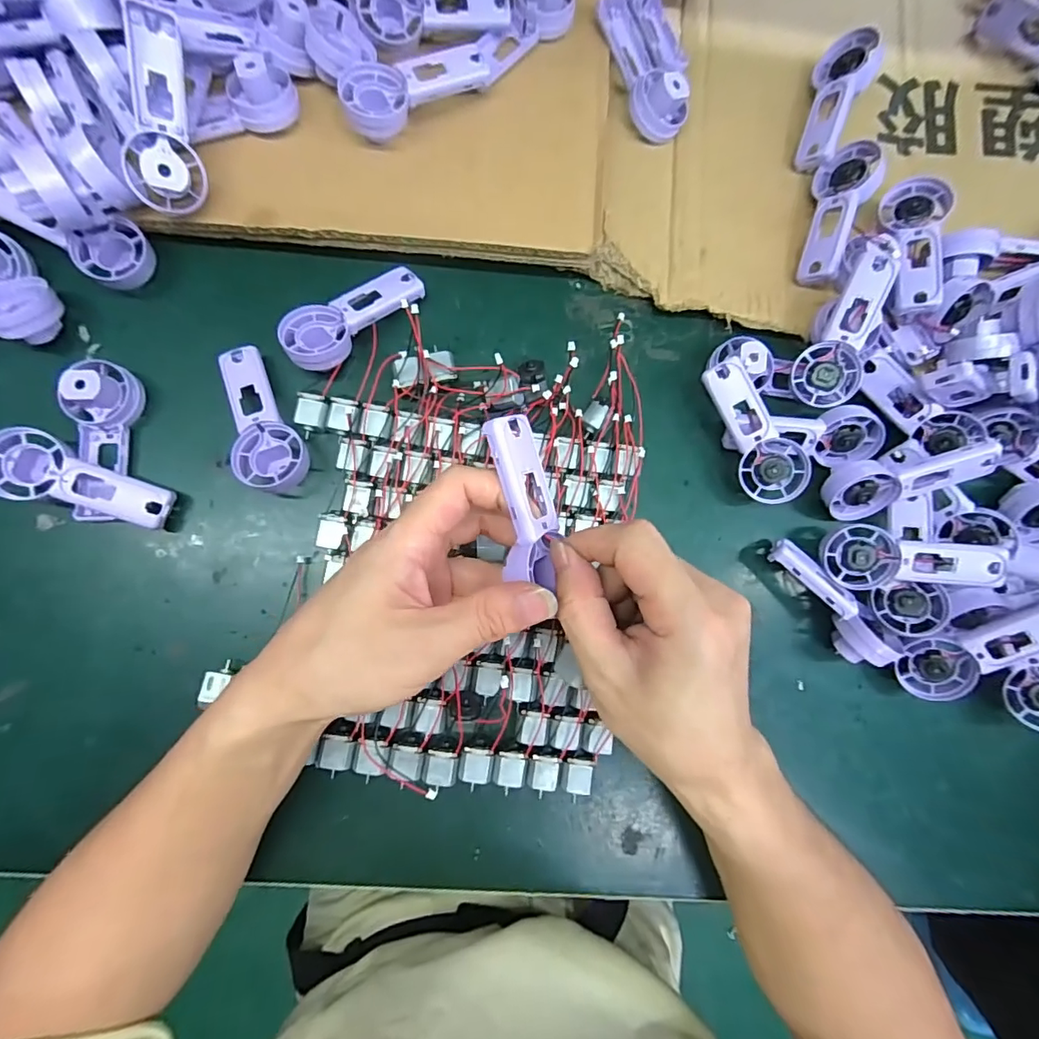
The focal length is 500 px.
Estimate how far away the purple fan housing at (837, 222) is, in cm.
33.1
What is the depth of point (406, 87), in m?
0.296
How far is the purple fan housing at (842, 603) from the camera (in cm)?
31.2
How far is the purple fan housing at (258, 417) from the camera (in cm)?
30.5
